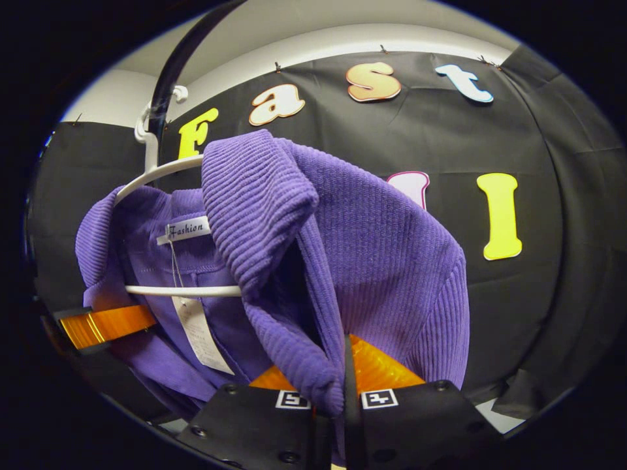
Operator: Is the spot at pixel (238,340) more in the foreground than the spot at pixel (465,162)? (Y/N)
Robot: Y
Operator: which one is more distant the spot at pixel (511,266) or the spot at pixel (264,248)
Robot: The spot at pixel (511,266)
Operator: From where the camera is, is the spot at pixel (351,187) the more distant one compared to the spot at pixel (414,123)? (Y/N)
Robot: N
